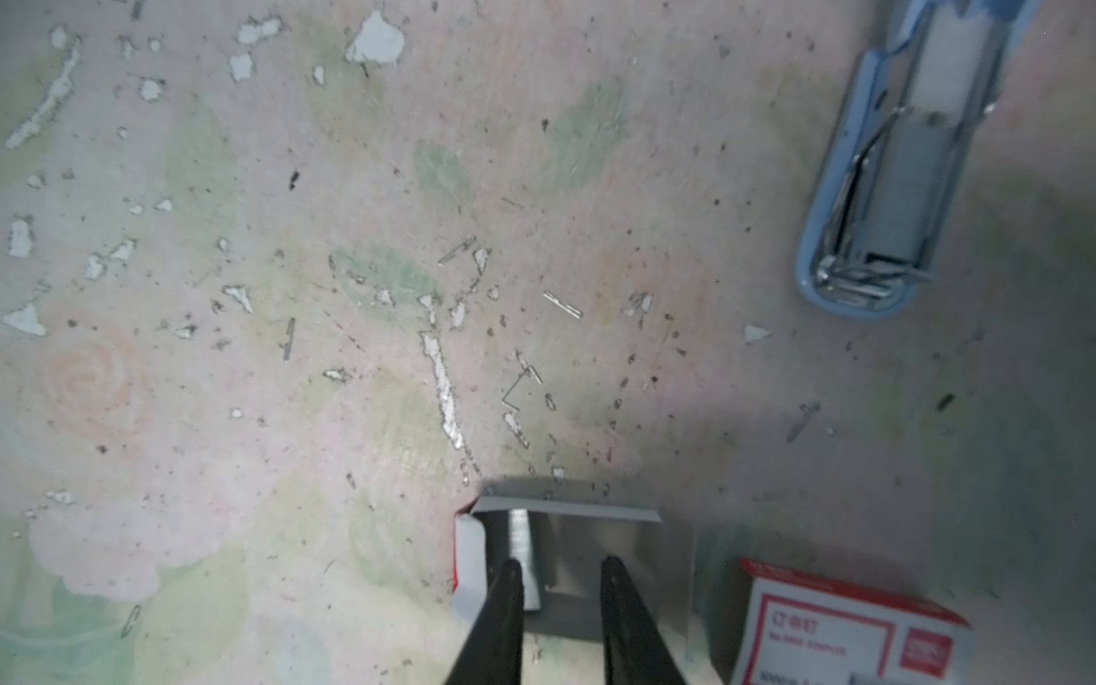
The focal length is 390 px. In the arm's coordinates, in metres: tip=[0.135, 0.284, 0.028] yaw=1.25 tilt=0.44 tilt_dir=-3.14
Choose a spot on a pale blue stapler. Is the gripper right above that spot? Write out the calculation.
Pale blue stapler: pixel (889, 177)
Spot straight below the gripper: (560, 550)
Offset right in the image ≈ 0.074 m
Offset up in the image ≈ 0.087 m
Image right, in the arm's axes = (cos(yaw), sin(yaw)) = (cos(1.25), sin(1.25)) = (0.315, 0.949)
Image up, in the arm's axes = (-sin(yaw), cos(yaw)) = (-0.949, 0.315)
Move = offset right · image right + offset up · image up = 0.074 · (0.315, 0.949) + 0.087 · (-0.949, 0.315) = (-0.059, 0.098) m
Goal = tip + move = (0.135, 0.284) + (-0.059, 0.098) = (0.076, 0.382) m
Length of the move = √((-0.059)² + 0.098²) = 0.114 m
Lined up (within 0.02 m)? 0.114 ≥ 0.02, so no
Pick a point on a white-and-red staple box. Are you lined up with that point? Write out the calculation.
White-and-red staple box: pixel (848, 628)
Spot straight below the gripper: (560, 550)
Offset right in the image ≈ 0.071 m
Offset up in the image ≈ -0.011 m
Image right, in the arm's axes = (cos(yaw), sin(yaw)) = (cos(1.25), sin(1.25)) = (0.315, 0.949)
Image up, in the arm's axes = (-sin(yaw), cos(yaw)) = (-0.949, 0.315)
Move = offset right · image right + offset up · image up = 0.071 · (0.315, 0.949) + (-0.011) · (-0.949, 0.315) = (0.033, 0.064) m
Goal = tip + move = (0.135, 0.284) + (0.033, 0.064) = (0.168, 0.348) m
Length of the move = √(0.033² + 0.064²) = 0.072 m
Lined up (within 0.02 m)? 0.072 ≥ 0.02, so no
